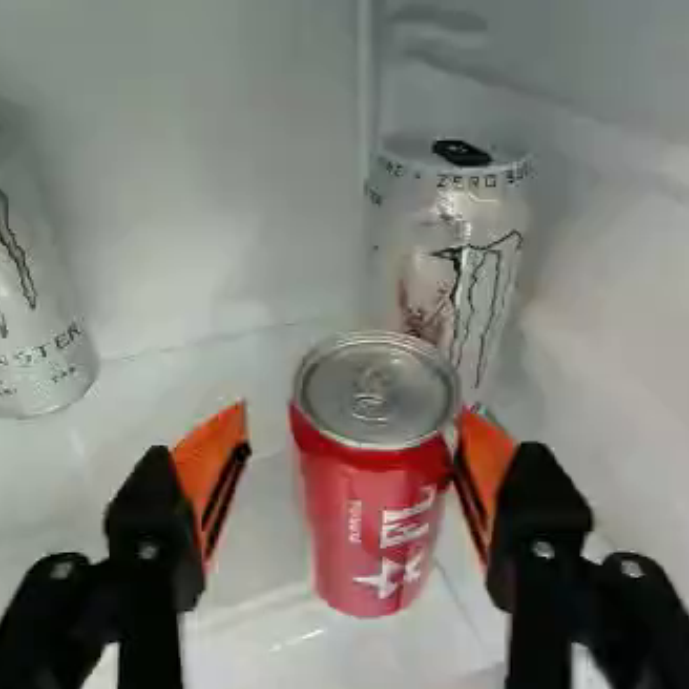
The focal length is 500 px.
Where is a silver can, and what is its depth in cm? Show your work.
Pixel: (471, 259)
Edge pixels: (370, 258), (518, 277)
Apparent size = sqrt((518 - 370)^2 + (277 - 258)^2) = 149 px
Real size: about 5.7 cm
Depth = focal length * real size / apparent size = 500 * 5.7 / 149 = 19.1 cm
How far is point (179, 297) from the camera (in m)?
0.342
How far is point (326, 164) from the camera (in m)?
0.331
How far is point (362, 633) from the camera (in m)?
0.356
